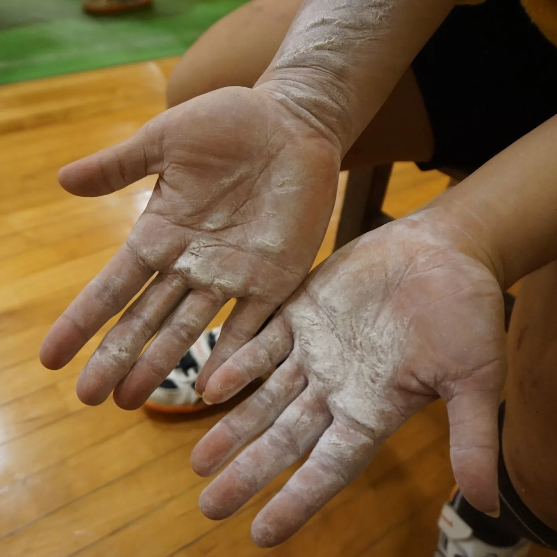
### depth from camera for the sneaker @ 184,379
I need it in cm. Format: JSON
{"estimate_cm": 55.1}

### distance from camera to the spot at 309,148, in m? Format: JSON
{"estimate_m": 0.393}

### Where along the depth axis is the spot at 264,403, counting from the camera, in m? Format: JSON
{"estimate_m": 0.346}

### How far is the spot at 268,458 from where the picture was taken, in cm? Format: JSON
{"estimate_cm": 32.9}

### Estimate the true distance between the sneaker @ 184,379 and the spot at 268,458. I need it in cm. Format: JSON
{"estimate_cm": 23.5}

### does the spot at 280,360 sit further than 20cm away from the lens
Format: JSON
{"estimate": true}

